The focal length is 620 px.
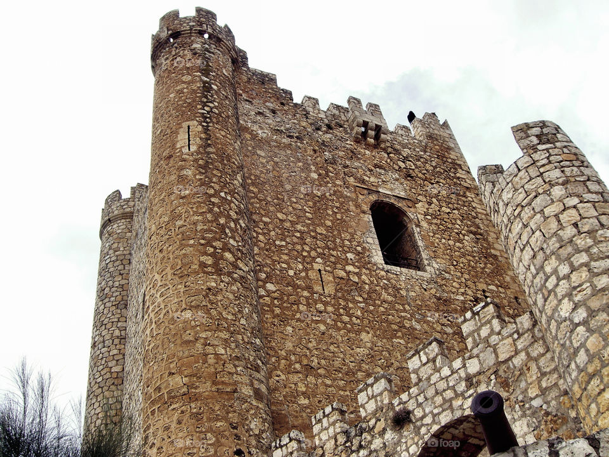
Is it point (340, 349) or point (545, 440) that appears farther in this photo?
point (340, 349)

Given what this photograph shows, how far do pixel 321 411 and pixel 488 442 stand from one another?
9.40 ft

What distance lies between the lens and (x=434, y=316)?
10055 millimetres

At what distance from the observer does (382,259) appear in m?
10.5

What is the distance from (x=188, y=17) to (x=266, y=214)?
4.48 metres

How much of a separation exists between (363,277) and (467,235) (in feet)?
10.3

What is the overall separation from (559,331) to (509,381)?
3.01 feet

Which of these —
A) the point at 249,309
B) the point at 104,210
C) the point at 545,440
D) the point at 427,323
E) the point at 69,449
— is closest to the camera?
the point at 545,440

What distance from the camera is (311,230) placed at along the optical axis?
33.6ft

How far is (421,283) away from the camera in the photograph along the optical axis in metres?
10.5

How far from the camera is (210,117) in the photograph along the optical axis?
32.7 feet

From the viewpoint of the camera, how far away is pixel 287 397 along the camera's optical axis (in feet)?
25.4

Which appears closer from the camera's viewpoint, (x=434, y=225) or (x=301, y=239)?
(x=301, y=239)

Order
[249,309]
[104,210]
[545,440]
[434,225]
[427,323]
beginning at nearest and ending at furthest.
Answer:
[545,440], [249,309], [427,323], [434,225], [104,210]

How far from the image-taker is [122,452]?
665 centimetres

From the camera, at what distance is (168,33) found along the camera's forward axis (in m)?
11.6

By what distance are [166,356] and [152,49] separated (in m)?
6.82

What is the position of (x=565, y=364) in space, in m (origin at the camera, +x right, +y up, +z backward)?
(1.95, -1.02, -4.65)

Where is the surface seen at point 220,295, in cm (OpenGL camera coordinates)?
(-101, -81, -751)

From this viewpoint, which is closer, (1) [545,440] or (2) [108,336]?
(1) [545,440]

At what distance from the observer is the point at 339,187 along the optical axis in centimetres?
1138

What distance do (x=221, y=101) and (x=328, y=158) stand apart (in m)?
2.50

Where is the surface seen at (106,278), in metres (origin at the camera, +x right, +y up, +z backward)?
(-4.13, -1.05, -13.02)
